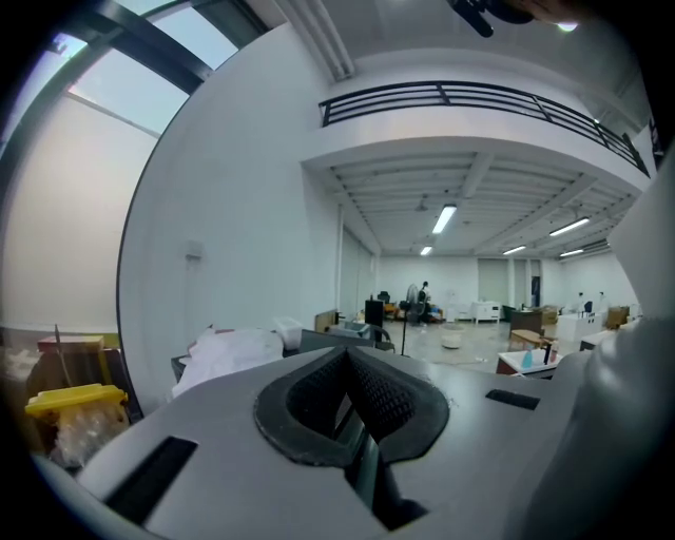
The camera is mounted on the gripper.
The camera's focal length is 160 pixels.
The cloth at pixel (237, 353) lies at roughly 0.31m from the camera.
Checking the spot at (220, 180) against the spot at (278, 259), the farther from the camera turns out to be the spot at (278, 259).
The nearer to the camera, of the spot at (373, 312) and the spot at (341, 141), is the spot at (341, 141).
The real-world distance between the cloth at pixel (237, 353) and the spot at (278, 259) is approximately 1.12m.
